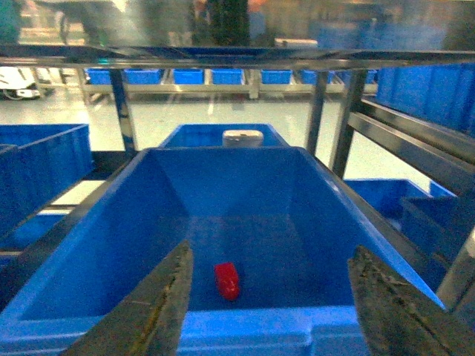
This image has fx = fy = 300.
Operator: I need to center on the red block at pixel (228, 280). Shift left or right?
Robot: Left.
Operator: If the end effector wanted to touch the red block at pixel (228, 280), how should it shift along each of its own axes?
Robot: 3.6 cm to the left, 29.1 cm down, 24.5 cm forward.
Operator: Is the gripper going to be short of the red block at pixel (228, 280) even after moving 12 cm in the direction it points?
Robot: Yes.
